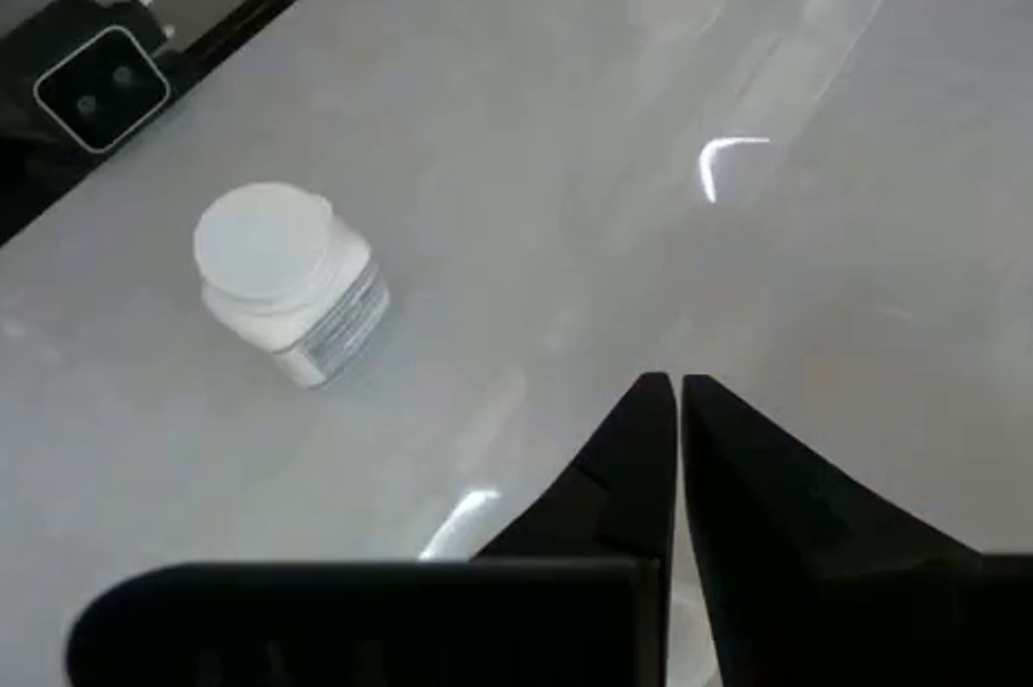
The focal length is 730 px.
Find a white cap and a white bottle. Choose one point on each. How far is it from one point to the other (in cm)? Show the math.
White cap: at (264, 227), depth: about 21.3 cm
White bottle: at (295, 284), depth: about 21.1 cm
Difference in the image plane: about 2.0 cm
Depth difference = 21.3 - 21.1 = 0.2 cm
Distance = sqrt(difference in the image plane^2 + depth difference^2) = sqrt(2.0^2 + 0.2^2) = 2.0 cm
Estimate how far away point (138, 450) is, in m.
0.257
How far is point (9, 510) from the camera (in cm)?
24.5
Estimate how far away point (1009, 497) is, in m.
0.296
